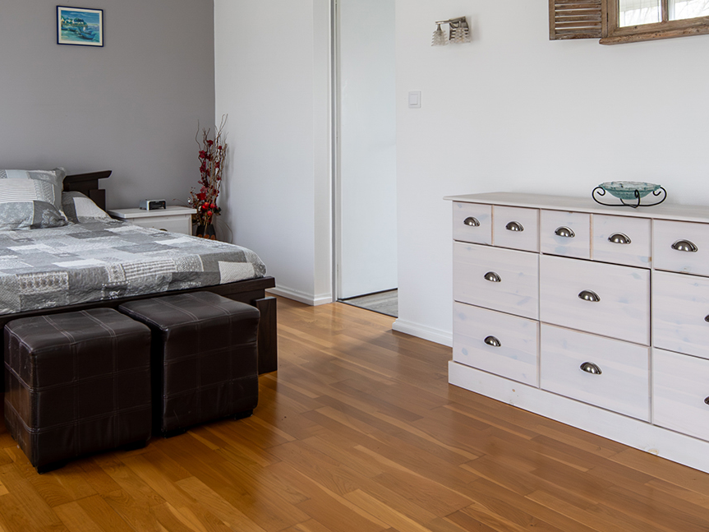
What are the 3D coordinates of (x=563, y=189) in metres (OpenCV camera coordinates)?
(0.98, -0.38, 3.59)

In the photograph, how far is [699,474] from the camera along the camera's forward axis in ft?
9.20

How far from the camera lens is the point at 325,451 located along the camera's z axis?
2.92m

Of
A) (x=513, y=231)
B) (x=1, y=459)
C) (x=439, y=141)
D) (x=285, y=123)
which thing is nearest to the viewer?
(x=1, y=459)

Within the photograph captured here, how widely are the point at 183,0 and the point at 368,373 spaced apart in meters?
3.52

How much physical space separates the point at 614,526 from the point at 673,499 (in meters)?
0.31

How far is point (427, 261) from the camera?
4.32 meters

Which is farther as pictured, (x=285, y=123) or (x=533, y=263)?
(x=285, y=123)

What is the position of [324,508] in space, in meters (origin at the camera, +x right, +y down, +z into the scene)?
(-0.11, 0.76, 2.49)

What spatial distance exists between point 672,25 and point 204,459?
2510 mm

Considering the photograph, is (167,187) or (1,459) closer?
(1,459)

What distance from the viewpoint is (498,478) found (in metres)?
2.74

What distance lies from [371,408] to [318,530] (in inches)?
40.9

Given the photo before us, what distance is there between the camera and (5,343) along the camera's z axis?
2893mm

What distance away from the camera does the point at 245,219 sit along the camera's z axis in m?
5.77

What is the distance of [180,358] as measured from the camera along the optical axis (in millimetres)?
2966

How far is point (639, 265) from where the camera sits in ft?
9.49

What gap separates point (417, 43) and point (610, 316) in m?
1.97

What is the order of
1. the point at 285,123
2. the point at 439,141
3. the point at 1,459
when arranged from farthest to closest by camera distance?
the point at 285,123 → the point at 439,141 → the point at 1,459

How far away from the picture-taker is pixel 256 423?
10.4 ft

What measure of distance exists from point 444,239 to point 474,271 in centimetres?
72

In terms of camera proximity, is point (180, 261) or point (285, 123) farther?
point (285, 123)

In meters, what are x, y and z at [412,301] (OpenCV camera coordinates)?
(0.32, 0.18, 4.44)
